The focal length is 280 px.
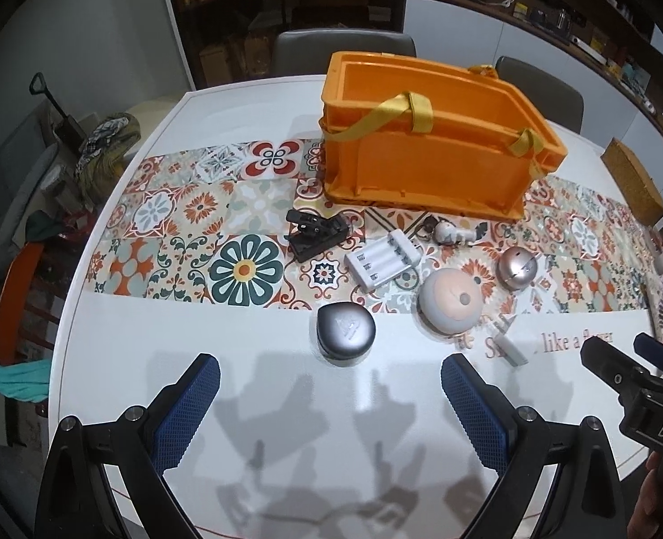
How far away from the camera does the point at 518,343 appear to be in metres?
0.237

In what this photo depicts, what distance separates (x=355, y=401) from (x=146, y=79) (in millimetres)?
1815

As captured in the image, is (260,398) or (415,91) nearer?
(260,398)

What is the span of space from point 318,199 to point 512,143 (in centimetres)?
25.0

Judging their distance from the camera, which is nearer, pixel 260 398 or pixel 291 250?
pixel 260 398

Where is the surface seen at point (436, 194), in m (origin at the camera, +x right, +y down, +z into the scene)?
(0.137, -0.098, 0.334)

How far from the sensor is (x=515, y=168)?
259 mm

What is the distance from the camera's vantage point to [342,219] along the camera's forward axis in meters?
0.311

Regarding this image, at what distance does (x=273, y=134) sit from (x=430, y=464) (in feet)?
1.705

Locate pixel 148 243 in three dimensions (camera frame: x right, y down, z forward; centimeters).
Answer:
(-26.1, -4.0, 33.0)

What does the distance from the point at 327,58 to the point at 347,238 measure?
553 millimetres

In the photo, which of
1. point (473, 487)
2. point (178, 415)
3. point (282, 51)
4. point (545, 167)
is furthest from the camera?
point (282, 51)

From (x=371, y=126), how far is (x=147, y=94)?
1689 millimetres

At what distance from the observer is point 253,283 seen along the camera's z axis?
0.982 ft

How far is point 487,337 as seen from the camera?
0.869ft

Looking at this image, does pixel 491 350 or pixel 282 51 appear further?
pixel 282 51

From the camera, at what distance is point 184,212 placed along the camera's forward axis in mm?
353

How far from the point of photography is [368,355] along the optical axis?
0.858ft

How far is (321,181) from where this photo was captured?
0.369 meters

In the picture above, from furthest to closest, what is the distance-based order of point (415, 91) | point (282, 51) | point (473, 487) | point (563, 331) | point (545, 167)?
point (282, 51), point (415, 91), point (563, 331), point (545, 167), point (473, 487)

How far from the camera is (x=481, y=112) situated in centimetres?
35.0

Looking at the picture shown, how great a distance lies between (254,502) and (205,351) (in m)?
0.171

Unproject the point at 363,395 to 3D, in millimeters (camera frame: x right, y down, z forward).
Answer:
(31, 120, 243)
